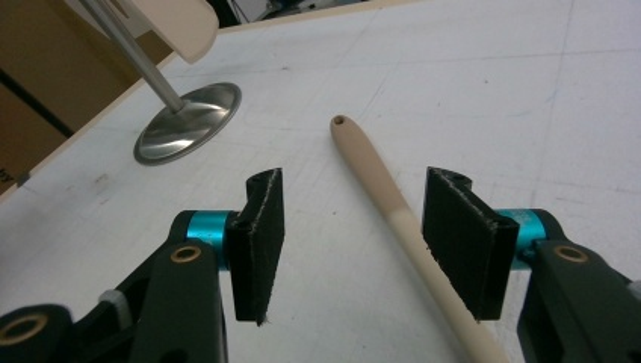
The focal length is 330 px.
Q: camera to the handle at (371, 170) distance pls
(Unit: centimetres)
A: 21 centimetres.
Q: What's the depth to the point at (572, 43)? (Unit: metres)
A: 0.24 metres.
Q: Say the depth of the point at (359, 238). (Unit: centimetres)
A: 20 centimetres.
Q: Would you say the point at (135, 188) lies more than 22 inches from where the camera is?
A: No.
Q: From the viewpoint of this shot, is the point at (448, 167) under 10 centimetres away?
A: No.
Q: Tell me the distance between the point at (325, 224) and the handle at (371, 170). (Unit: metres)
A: 0.05 metres.
